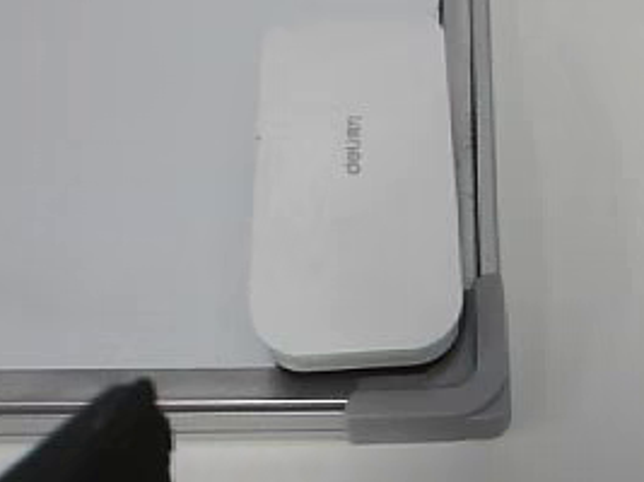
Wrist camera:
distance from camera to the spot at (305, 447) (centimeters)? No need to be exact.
35 centimeters.
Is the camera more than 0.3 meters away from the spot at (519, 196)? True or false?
True.
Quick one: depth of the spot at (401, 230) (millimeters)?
I'd estimate 356 millimeters.
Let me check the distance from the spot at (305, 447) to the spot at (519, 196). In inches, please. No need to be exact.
The distance is about 4 inches.
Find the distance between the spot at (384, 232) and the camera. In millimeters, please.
The spot at (384, 232) sits about 356 millimeters away.
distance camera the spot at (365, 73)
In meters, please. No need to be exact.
Roughly 0.40 meters.
